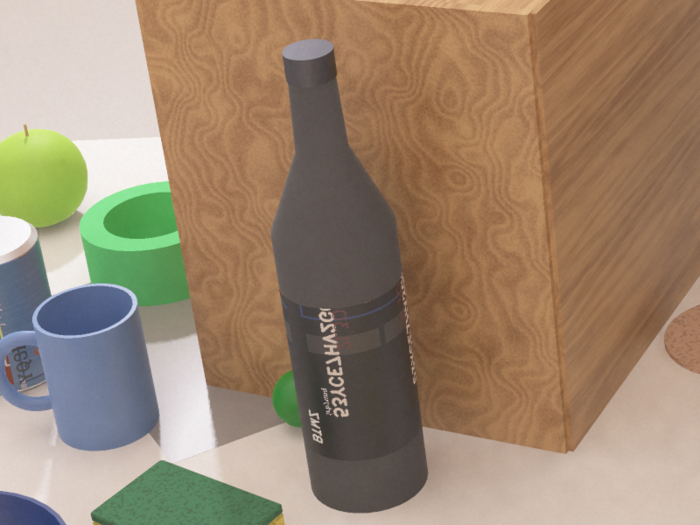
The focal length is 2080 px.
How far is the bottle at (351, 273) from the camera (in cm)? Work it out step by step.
Actual size ≈ 7.4 cm
Edge pixels: (279, 285), (401, 266)
Size in the image = sqrt((401 - 279)^2 + (285 - 266)^2) = 123 px
Depth = focal length * actual size / size in the image = 2080 * 7.4 / 123 = 125.1 cm
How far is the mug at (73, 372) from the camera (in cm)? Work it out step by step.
Actual size ≈ 10.9 cm
Edge pixels: (58, 293), (89, 449)
Size in the image = sqrt((89 - 58)^2 + (449 - 293)^2) = 159 px
Depth = focal length * actual size / size in the image = 2080 * 10.9 / 159 = 142.6 cm
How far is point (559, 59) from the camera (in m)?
1.233
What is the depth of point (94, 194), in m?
1.756
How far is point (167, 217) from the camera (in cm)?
164.5
